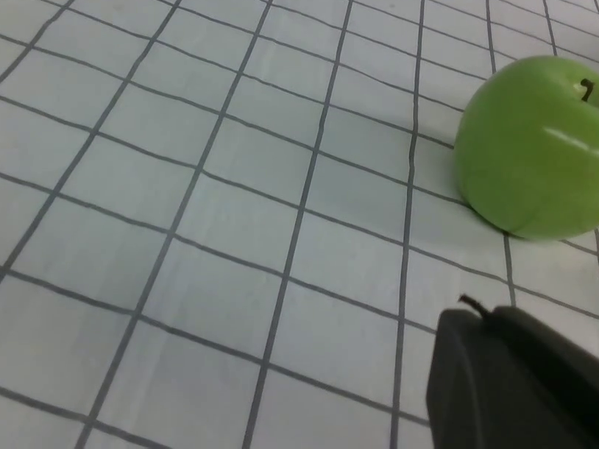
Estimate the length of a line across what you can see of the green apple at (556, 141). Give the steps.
True size ~ 7.8 cm
Endpoints: (503, 229), (598, 74)
Size in pixels = sqrt((598 - 503)**2 + (229 - 74)**2) = 182 px
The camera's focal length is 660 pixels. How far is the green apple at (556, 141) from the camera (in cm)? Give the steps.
Depth = focal length * true size / size in pixels = 660 * 7.8 / 182 = 28.3 cm
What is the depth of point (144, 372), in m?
0.221
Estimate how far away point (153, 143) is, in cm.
29.4
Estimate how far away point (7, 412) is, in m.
0.201
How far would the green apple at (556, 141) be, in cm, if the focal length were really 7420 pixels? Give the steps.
Depth = focal length * true size / size in pixels = 7420 * 7.8 / 182 = 318.0 cm
